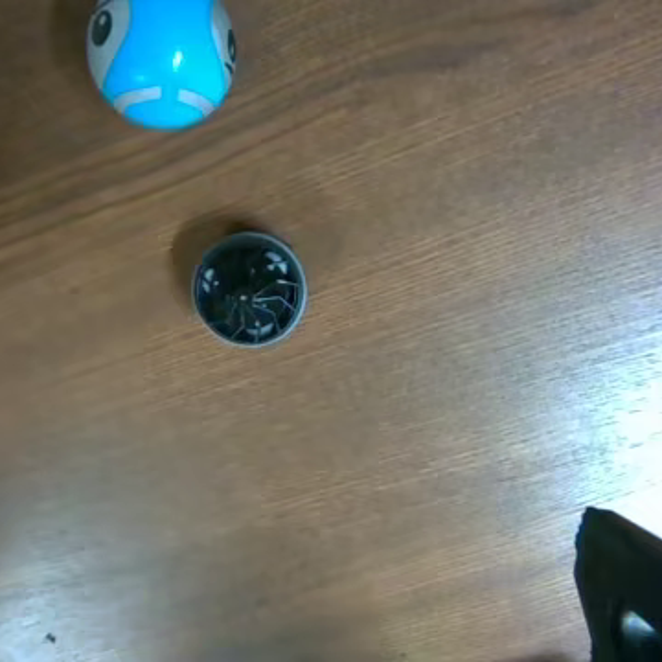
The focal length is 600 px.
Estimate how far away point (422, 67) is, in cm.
26.2
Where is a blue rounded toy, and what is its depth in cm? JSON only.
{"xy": [160, 43], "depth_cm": 22.0}
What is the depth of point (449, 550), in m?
0.31
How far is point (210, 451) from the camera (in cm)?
31.6
